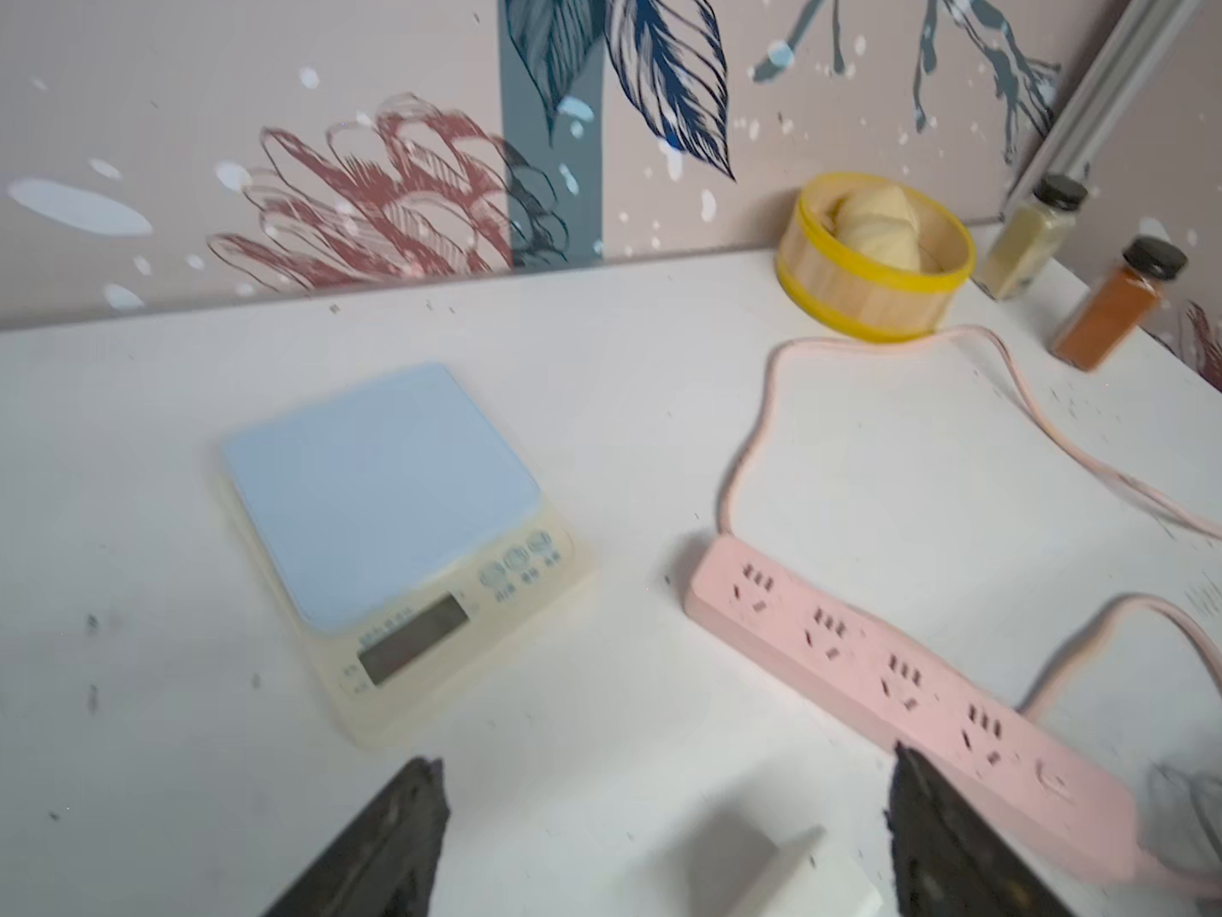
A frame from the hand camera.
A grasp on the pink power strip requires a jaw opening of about 5 cm.
